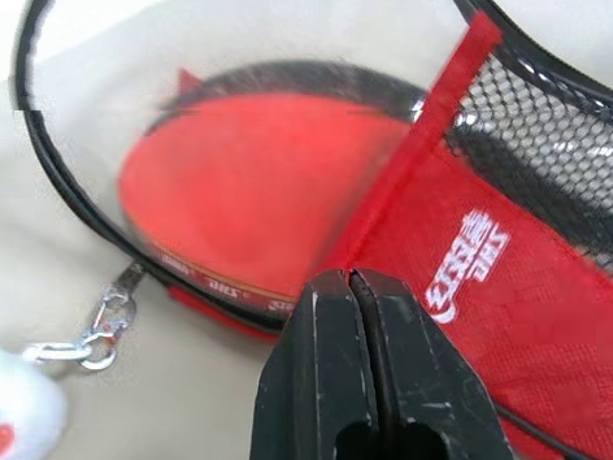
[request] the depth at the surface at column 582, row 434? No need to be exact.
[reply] 0.14 meters
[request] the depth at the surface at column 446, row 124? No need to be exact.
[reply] 0.16 meters
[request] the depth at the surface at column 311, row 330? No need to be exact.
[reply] 0.07 meters
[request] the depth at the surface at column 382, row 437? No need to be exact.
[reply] 0.06 meters
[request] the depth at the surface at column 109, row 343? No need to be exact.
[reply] 0.19 meters
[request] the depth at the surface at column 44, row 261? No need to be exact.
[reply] 0.22 meters
